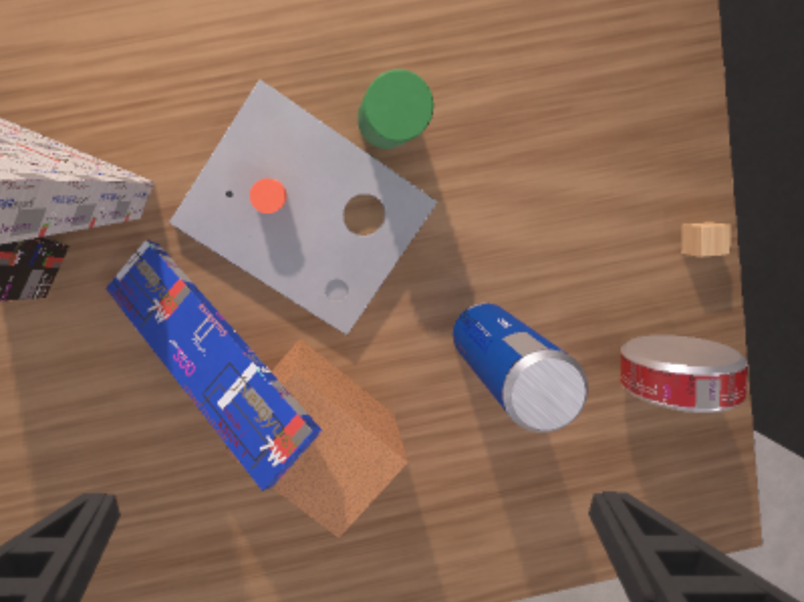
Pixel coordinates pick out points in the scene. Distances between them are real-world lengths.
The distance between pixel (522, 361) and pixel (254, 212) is 22.5 centimetres.
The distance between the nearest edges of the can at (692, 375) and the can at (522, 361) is 7.9 centimetres.
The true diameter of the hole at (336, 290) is 1.9 centimetres.
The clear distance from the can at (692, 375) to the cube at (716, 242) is 7.0 centimetres.
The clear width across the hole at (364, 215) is 3.4 centimetres.
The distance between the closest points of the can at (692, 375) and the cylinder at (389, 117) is 24.2 centimetres.
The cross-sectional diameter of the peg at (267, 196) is 2.6 centimetres.
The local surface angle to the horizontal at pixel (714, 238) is 1 deg.
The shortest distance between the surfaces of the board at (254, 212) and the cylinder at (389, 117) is 0.9 centimetres.
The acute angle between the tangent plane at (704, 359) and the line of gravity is 2 deg.
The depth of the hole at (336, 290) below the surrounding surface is 0.4 centimetres.
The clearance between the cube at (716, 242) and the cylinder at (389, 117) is 24.3 centimetres.
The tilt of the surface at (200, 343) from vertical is 60 deg.
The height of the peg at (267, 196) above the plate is 2.3 centimetres.
